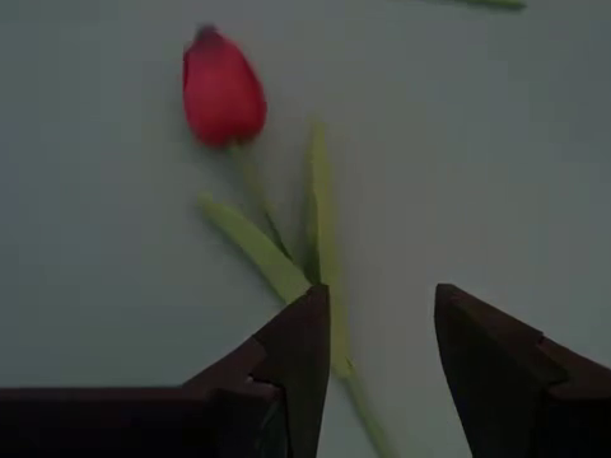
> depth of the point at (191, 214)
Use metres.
0.19 m
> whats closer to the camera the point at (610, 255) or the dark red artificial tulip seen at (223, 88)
The dark red artificial tulip seen at (223, 88)
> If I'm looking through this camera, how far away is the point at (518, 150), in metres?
0.23 m
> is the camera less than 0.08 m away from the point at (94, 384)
No
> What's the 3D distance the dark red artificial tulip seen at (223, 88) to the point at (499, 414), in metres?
0.15 m
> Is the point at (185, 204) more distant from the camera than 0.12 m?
Yes
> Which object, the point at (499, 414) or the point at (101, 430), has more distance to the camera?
The point at (499, 414)
